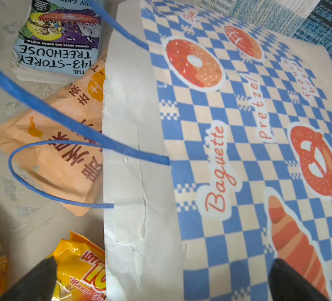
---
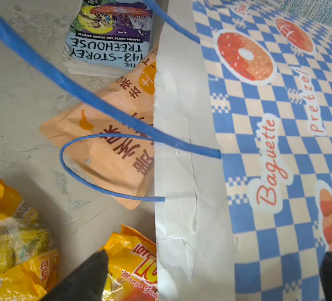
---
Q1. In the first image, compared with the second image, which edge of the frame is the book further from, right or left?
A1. right

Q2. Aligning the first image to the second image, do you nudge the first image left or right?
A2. right

